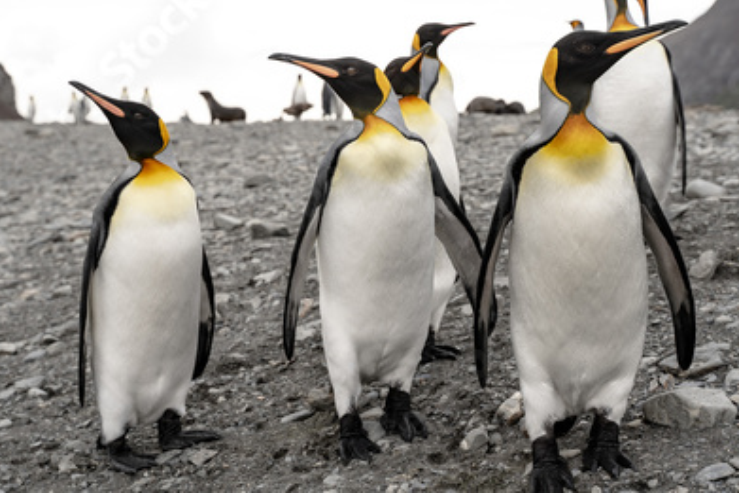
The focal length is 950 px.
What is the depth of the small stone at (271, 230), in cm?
687.1
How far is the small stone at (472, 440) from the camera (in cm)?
333.0
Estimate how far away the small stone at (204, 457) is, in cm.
372.3
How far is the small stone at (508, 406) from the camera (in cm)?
344.3
